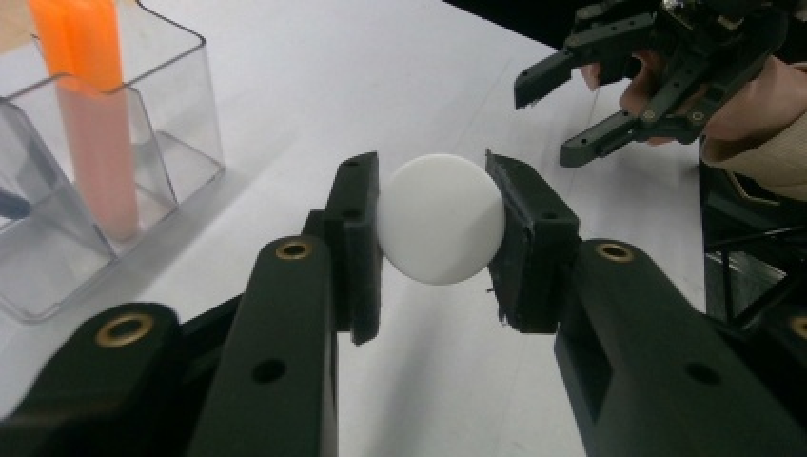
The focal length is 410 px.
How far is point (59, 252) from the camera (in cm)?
17.8
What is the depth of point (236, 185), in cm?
25.5
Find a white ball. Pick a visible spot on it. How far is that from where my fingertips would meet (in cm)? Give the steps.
Where the fingertips would meet: at (421, 210), depth: about 10.8 cm
White ball: at (440, 204), depth: about 9.3 cm
Ahead = object depth - fingertip depth = 9.3 - 10.8 = -1.5 cm
Right of the fingertips: about 0.4 cm
Down from the fingertips: about -0.1 cm
Straight-line distance = sqrt(ahead^2 + right^2 + down^2) = sqrt((-1.5)^2 + 0.4^2 + (-0.1)^2) = 1.6 cm
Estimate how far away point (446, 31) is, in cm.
43.0
